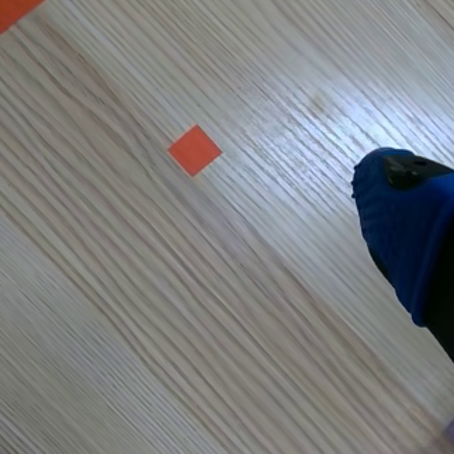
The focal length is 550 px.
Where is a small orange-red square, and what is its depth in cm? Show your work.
Location: (194, 151)
Edge pixels: (181, 136), (207, 165)
Span in pixels = √((207 - 181)² + (165 - 136)²) = 39 px
True span ≈ 1.9 cm
Depth = focal length · true span / span in pixels = 550 · 1.9 / 39 = 26.8 cm
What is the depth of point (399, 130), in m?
0.294
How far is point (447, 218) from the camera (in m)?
0.090
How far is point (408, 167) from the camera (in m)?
0.102
